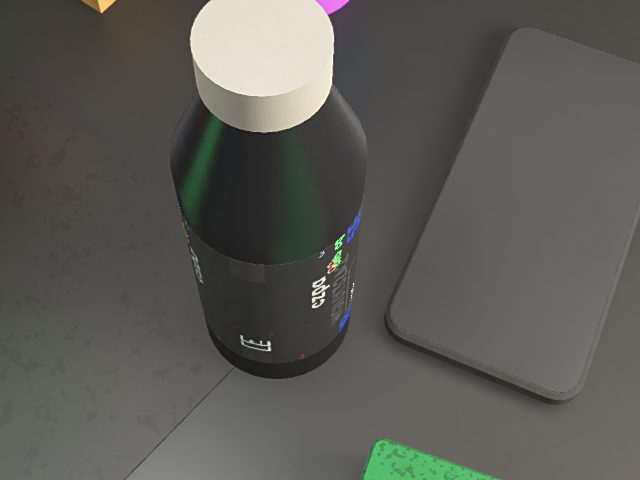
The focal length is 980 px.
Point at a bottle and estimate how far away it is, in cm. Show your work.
Location: (270, 185)
Edge pixels: (175, 189), (363, 189)
Apparent size = 363 - 175 = 188 px
True size ~ 4.6 cm
Distance = focal length * true size / apparent size = 980 * 4.6 / 188 = 24.0 cm
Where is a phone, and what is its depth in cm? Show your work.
Location: (529, 221)
Edge pixels: (445, 173), (628, 248)
Apparent size = sqrt((628 - 445)**2 + (248 - 173)**2) = 198 px
True size ~ 6.8 cm
Distance = focal length * true size / apparent size = 980 * 6.8 / 198 = 33.7 cm
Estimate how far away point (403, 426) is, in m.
0.31
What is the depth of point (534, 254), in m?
0.33
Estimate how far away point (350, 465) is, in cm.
30.8
